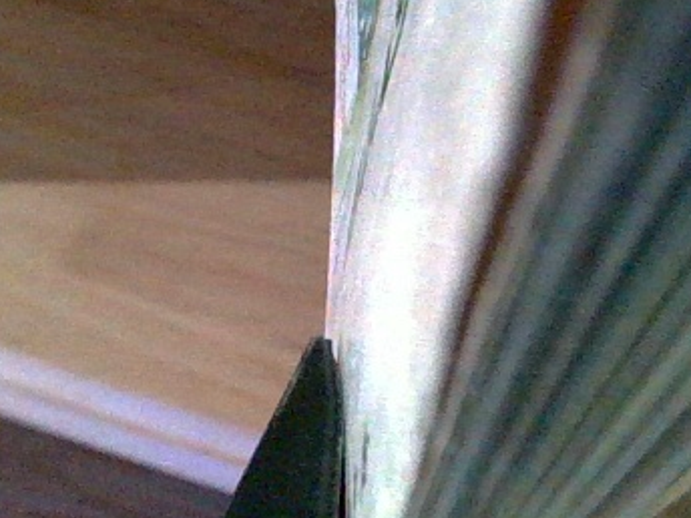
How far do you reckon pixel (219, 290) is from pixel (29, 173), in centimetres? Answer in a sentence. I'd say 9cm.
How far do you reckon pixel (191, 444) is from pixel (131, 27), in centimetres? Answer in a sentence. I'd say 22cm.
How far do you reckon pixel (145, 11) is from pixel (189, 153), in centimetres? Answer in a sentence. I'd say 11cm.
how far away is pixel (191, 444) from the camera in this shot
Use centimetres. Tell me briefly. Somewhere near 26cm.
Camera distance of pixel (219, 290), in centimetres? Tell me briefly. Roughly 28cm from the viewpoint.
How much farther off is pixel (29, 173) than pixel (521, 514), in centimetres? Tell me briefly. by 22cm
